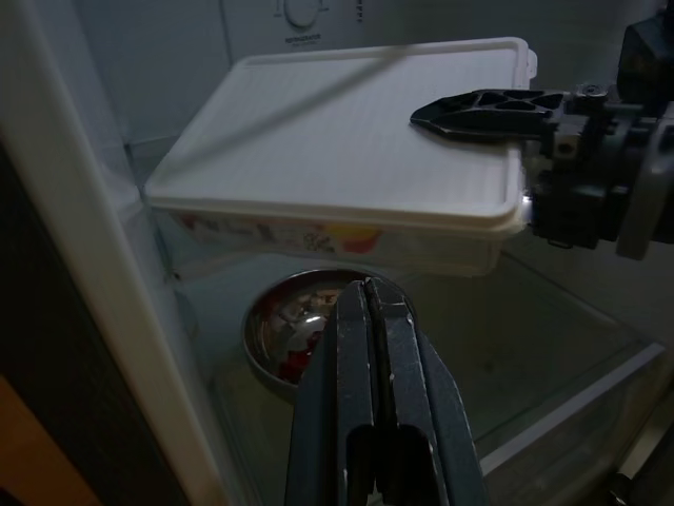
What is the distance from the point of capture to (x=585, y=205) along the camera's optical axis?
0.19 m

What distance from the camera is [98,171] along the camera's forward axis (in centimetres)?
11.6

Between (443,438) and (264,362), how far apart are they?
1.169 ft

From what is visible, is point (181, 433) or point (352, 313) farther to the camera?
point (181, 433)

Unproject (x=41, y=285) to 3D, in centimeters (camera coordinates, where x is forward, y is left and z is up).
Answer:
(12.1, 8.5, -1.0)

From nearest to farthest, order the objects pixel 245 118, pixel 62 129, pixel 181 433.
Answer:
pixel 62 129
pixel 181 433
pixel 245 118

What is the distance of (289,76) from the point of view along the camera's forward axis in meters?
0.29

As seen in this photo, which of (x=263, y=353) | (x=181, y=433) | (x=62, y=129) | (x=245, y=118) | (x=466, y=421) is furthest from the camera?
(x=263, y=353)

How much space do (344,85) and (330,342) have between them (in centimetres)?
23.6

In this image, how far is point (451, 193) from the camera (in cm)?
20.1

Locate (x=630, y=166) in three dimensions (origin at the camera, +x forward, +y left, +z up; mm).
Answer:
(177, -119, 35)

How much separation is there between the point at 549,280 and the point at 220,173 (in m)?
0.43

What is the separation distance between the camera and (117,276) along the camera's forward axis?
130 millimetres

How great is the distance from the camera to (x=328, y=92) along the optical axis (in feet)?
0.90

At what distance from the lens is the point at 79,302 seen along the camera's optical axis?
0.420 ft

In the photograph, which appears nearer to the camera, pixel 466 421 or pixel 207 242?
pixel 466 421

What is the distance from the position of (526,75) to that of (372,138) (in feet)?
0.33

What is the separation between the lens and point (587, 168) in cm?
18.6

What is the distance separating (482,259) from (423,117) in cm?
8.2

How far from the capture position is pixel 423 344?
0.08 meters

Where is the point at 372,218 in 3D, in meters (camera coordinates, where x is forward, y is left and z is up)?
(0.210, -0.015, 0.016)

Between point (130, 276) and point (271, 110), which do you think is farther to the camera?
point (271, 110)

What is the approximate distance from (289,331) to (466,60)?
28.6cm
